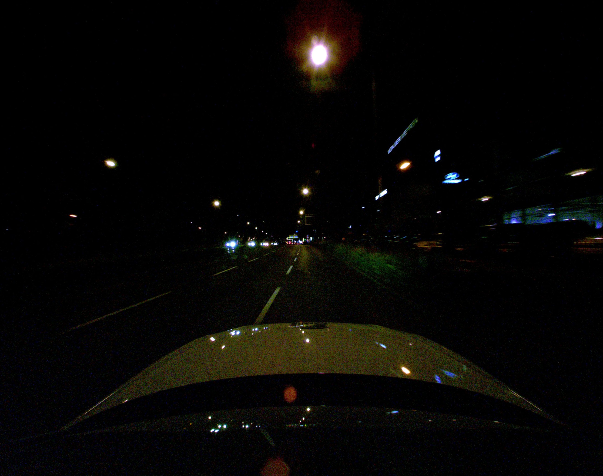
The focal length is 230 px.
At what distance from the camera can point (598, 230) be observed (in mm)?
7734

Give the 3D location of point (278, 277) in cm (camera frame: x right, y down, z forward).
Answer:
(-107, 160, 901)

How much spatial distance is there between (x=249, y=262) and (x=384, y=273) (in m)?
9.98

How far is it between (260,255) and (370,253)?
12670 millimetres

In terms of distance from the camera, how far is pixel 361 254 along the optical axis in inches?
498

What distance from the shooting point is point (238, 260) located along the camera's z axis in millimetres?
16679

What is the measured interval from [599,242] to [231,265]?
14794 mm

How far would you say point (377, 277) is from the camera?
777cm

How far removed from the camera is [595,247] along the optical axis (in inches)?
270

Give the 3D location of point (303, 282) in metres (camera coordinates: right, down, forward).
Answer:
(-0.09, 1.57, 7.84)

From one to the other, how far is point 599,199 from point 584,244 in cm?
2731

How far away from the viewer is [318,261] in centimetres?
1525

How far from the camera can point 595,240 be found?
6897 millimetres

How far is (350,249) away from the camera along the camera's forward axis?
706 inches

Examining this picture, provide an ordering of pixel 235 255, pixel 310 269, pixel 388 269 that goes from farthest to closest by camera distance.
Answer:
pixel 235 255 > pixel 310 269 > pixel 388 269

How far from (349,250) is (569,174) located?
14797mm

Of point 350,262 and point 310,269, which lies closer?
point 310,269

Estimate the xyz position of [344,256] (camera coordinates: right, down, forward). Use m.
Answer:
(2.94, 1.47, 17.17)

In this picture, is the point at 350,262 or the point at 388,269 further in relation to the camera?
the point at 350,262

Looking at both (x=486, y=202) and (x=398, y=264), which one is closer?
(x=398, y=264)

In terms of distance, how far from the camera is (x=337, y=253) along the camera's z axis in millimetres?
19783

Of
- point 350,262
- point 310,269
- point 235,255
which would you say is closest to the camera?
point 310,269

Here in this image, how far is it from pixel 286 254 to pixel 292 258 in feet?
12.5
